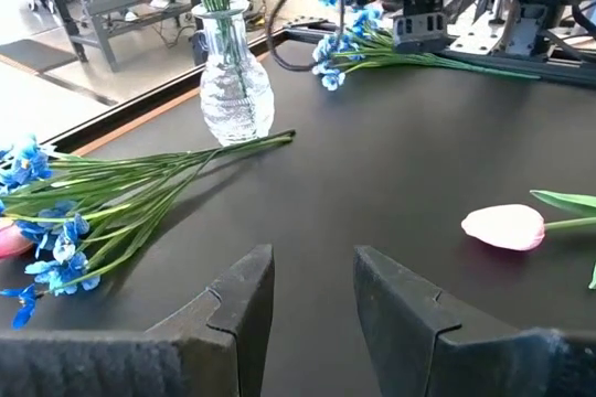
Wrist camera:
Is the blossom at [25, 296] less than 9 centimetres from where the fingers end? Yes or no?

no

Robot, is the stem at [561, 226] under 10 centimetres from your finger tips? Yes or no?

no

For the pink tulip at [507, 226], what's the left/right correction for the gripper? Answer in centimetres. Round it. Don't use digits.

right by fourteen centimetres

I want to know how far the pink tulip at [507, 226] is from the camera. Answer in centimetres. Round it. Don't use digits.

twenty-three centimetres

